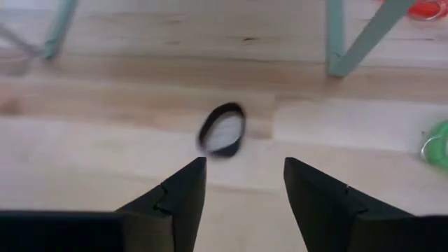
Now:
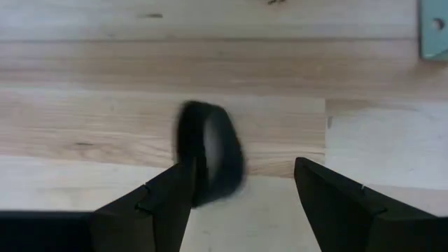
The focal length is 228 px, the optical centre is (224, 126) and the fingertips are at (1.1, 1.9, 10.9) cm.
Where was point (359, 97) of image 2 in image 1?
[294, 94]
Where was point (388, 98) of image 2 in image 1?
[309, 95]
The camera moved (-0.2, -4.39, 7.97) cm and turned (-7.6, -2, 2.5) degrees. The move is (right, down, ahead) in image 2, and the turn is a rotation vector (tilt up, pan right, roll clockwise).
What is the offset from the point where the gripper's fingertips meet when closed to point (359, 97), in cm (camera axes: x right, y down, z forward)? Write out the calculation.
In image 1: (294, 94)
Lens distortion: small
With the camera's turn undone = (294, 94) rotated by (7.6, 2, -2.5) degrees = (303, 58)
Shift in x = 303 - 359 = -56 px
Pixels from centre = 303 - 224 = 79 px
Depth = (focal length × move right - pixels from centre × move ahead) / shift = (228 × (-0.2) - 79 × 7.97) / (-56) = (-45.6 - 629.63) / (-56) = -675.23 / (-56) = 12.1 cm
Right of the camera = (x - centre x) × depth / focal length = (359 - 224) × 12.1 / 228 = 7.2 cm
Down from the camera = (y - centre y) × depth / focal length = (97 - 126) × 12.1 / 228 = -1.5 cm
Offset = (right, down, depth) - fingertips = (7.2, -1.5, 12.1) - (1.1, 1.9, 10.9) = (6.1, -3.4, 1.2) cm
Between the fingers? no
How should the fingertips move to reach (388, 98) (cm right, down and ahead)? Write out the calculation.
In image 1: (309, 95)
Lens distortion: small
With the camera's turn undone = (309, 95) rotated by (7.6, 2, -2.5) degrees = (319, 59)
Shift in x = 319 - 388 = -69 px
Pixels from centre = 319 - 224 = 95 px
Depth = (focal length × move right - pixels from centre × move ahead) / shift = (228 × (-0.2) - 95 × 7.97) / (-69) = (-45.6 - 757.15) / (-69) = -802.75 / (-69) = 11.6 cm
Right of the camera = (x - centre x) × depth / focal length = (388 - 224) × 11.6 / 228 = 8.3 cm
Down from the camera = (y - centre y) × depth / focal length = (98 - 126) × 11.6 / 228 = -1.4 cm
Offset = (right, down, depth) - fingertips = (8.3, -1.4, 11.6) - (1.1, 1.9, 10.9) = (7.2, -3.3, 0.7) cm
Between the fingers? no
